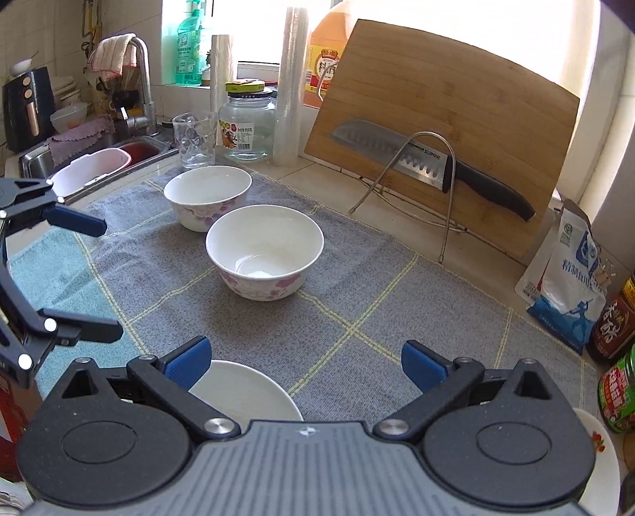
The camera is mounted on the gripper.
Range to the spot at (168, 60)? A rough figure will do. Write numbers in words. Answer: Sixty-five centimetres
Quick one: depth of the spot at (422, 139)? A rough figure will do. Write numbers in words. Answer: Thirty-three centimetres
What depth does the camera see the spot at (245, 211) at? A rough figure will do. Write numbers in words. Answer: Thirty centimetres
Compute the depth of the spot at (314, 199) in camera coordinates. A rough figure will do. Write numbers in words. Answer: Forty-four centimetres
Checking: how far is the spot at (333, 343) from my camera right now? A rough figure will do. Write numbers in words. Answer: Twenty-six centimetres
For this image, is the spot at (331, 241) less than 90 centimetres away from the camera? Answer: Yes
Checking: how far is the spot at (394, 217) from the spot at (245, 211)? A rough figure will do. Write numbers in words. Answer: Twenty-three centimetres
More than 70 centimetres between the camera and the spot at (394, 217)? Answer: No
